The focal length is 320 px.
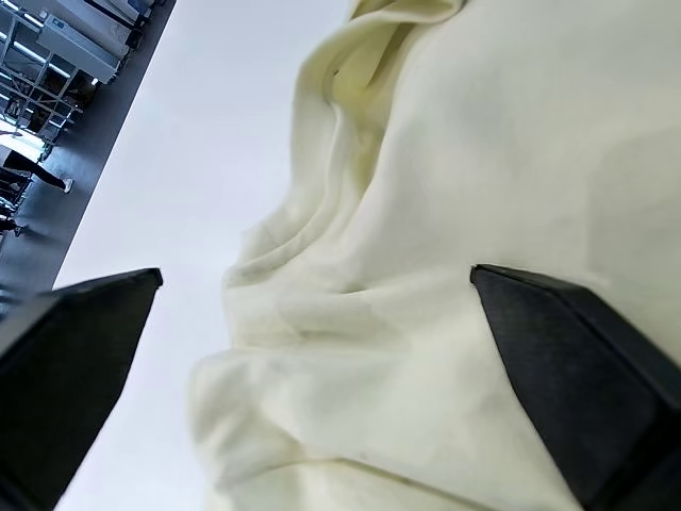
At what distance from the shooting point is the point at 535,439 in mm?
72

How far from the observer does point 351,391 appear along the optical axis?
99 mm

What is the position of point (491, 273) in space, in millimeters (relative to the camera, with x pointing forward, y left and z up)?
(82, -38, 0)

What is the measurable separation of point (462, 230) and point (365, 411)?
6.1 cm

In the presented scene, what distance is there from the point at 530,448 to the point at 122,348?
99 millimetres

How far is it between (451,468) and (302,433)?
0.143 feet

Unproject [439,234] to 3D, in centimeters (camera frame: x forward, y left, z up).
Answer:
(9.8, -3.1, 1.2)

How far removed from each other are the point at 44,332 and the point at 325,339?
0.247 feet

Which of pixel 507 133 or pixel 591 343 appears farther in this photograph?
pixel 507 133

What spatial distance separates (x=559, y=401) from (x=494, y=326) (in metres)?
0.023

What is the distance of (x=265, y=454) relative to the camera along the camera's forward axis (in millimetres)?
107

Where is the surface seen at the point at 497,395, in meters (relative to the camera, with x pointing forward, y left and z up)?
(0.081, -0.039, -0.031)

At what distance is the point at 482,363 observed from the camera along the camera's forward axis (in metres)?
0.084

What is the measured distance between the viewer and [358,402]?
0.097 m

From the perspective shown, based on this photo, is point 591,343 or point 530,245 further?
point 530,245

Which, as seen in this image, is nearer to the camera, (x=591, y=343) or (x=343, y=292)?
(x=591, y=343)

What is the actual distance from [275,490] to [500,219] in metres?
0.107

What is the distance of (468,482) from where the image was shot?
0.078 m

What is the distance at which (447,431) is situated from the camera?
0.086 meters

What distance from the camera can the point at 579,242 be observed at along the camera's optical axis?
85 mm

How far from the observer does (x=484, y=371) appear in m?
0.084
